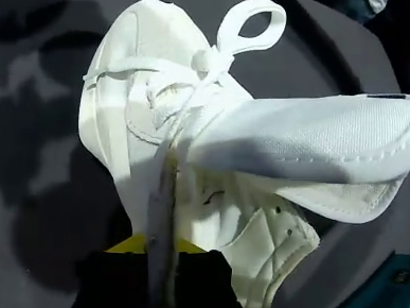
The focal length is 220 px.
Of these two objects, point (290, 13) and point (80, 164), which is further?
point (290, 13)

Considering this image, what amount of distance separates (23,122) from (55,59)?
0.263ft

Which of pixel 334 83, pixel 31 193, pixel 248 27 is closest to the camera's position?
pixel 31 193

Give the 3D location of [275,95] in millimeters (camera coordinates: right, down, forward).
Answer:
(94, -76, 280)

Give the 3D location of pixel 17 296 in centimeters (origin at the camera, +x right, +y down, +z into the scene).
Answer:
(-18.4, 15.5, 13.4)

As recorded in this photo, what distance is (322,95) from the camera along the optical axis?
1.046 ft

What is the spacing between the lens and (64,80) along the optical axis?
191mm

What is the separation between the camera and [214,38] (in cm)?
26.3

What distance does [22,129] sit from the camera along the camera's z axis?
168mm

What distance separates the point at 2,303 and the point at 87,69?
11.16 inches

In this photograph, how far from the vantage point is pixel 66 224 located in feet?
0.564

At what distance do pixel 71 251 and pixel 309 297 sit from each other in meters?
0.319

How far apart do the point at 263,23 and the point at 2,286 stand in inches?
19.27

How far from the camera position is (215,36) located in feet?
0.868

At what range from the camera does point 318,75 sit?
1.067 ft

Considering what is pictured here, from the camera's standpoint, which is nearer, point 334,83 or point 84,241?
point 84,241

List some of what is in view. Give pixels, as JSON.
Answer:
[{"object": "sneaker", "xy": [143, 98]}]

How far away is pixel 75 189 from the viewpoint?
0.593ft
